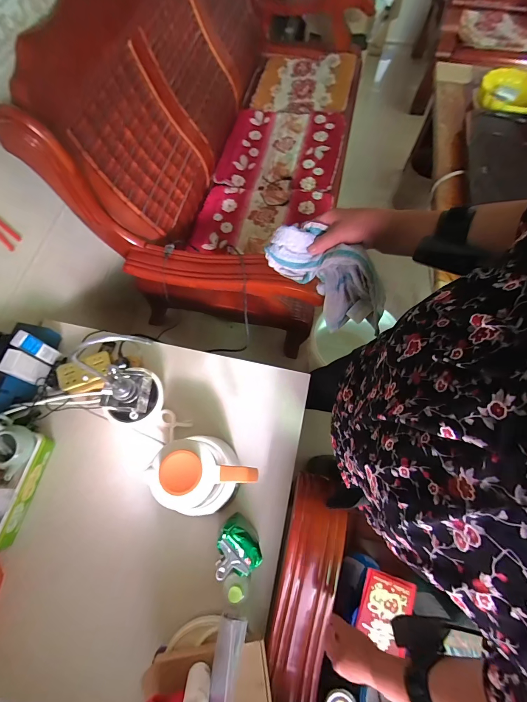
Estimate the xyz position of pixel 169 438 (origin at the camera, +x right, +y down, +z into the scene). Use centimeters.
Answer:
(-23.2, 21.7, 76.5)

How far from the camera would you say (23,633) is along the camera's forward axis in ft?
2.130

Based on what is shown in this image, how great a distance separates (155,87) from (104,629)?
1.485 m

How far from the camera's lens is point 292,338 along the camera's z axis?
131.1 cm

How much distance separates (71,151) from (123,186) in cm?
16.2

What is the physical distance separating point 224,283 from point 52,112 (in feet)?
1.791

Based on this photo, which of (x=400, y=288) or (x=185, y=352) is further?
(x=400, y=288)

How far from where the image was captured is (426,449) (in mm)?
241

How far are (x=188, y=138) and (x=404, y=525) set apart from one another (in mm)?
1339

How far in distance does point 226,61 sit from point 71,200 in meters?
1.051

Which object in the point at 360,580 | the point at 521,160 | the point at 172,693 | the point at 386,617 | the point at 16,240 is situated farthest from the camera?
the point at 521,160

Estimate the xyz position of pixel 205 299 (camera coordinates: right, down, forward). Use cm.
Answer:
(-20.0, -17.9, 106.6)

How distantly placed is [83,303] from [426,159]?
5.391ft

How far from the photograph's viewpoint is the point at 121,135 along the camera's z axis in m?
0.905

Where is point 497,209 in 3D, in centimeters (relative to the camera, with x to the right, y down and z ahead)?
(28.4, -17.2, 37.6)

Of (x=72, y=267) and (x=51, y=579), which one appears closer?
(x=51, y=579)

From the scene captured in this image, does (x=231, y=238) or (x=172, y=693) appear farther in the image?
(x=231, y=238)

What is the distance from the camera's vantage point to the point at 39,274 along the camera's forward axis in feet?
2.859

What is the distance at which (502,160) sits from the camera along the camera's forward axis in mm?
1107

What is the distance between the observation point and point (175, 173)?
3.574 ft

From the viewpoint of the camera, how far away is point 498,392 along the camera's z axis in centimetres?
20.2

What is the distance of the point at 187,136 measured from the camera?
1138 millimetres

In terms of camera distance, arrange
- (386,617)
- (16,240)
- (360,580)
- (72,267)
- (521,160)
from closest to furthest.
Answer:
(386,617), (360,580), (16,240), (72,267), (521,160)
